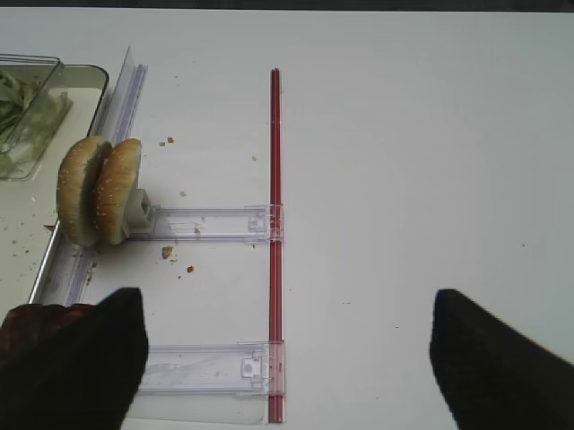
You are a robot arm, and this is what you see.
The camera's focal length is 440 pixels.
Estimate how far the red strip at (x=275, y=297) sits to the left or right of the gripper tips. Use metres. Positive means right.
-0.010
Quick check: fingertips to the red strip at (x=275, y=297), along the approach axis, how far (metres)?
0.209
